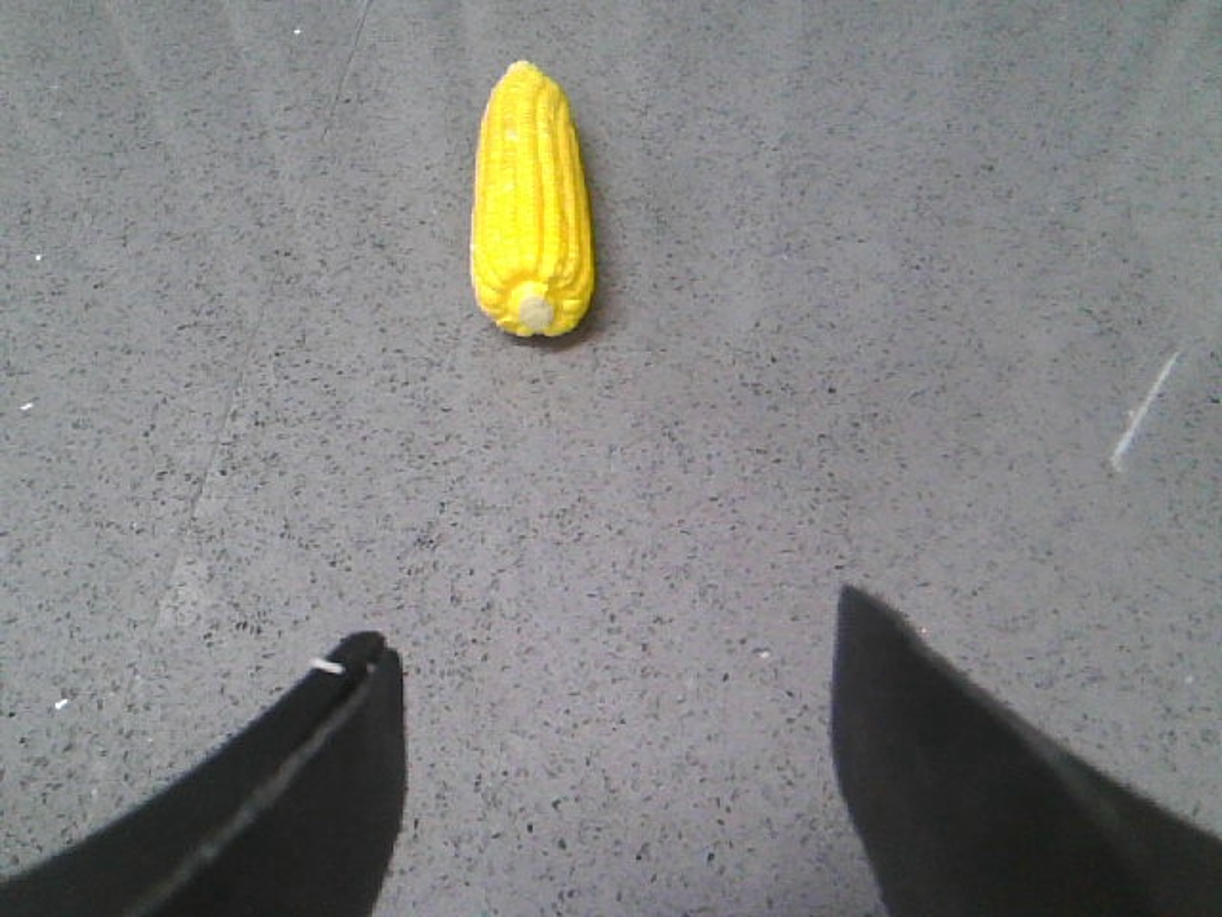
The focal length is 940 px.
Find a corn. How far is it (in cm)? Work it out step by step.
Location: (533, 199)
Edges: (474, 199), (590, 199)
Size in pixels = 590 - 474 = 116 px
Physical size ≈ 5.0 cm
Distance from the camera = focal length * physical size / size in pixels = 940 * 5.0 / 116 = 40.5 cm
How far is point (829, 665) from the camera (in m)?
0.303
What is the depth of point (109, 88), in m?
0.511
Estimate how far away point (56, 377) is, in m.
0.378
